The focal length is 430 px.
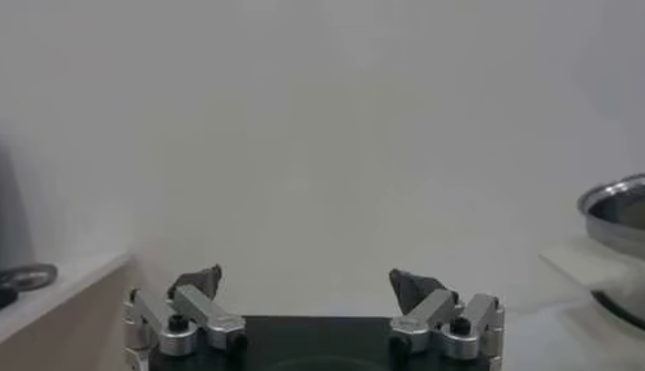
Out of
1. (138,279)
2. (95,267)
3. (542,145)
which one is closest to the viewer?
(95,267)

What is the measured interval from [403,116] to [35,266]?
0.588 metres

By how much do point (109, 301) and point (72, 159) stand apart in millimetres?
257

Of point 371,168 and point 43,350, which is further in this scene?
point 43,350

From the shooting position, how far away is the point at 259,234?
0.705 meters

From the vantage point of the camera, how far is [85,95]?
699 millimetres

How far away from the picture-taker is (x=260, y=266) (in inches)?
27.94

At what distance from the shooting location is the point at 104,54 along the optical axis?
69.0 centimetres

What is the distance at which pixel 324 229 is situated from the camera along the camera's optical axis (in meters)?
0.699

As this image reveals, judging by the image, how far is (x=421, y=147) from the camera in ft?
2.231

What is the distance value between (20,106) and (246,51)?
0.416 meters

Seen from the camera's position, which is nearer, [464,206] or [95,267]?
[95,267]

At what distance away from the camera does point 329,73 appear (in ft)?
2.219

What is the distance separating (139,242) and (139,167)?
0.130 meters

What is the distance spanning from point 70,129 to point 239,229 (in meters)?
0.343

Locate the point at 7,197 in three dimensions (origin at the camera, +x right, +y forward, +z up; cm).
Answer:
(-56.7, 72.4, -2.1)

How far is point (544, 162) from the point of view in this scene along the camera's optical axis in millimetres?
675

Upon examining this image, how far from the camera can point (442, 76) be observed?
0.669 m

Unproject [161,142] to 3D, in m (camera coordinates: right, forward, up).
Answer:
(-0.270, 0.699, 0.072)

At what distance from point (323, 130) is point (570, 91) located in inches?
14.66

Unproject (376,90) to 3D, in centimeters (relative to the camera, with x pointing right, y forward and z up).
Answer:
(8.3, 67.5, 14.8)

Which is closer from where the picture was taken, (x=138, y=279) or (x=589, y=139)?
(x=589, y=139)

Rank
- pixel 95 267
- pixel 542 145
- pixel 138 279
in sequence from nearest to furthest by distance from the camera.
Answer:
pixel 95 267 → pixel 542 145 → pixel 138 279
